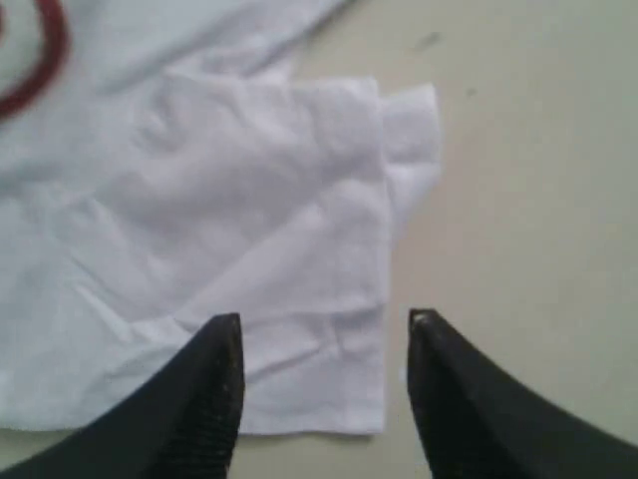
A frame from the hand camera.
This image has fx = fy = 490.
Q1. The cloth at (x=182, y=187): left or right of the hand?
A1. My answer: left.

Q2. In the picture from the camera on the wrist, what's the up/down difference between the cloth at (x=182, y=187) and the gripper's direction line?
A2. That's 0.2 cm up, gripper frame.

Q3. How far is the cloth at (x=182, y=187) beyond where the jaws currently end, along the gripper axis?
A3. Estimated 12.7 cm.

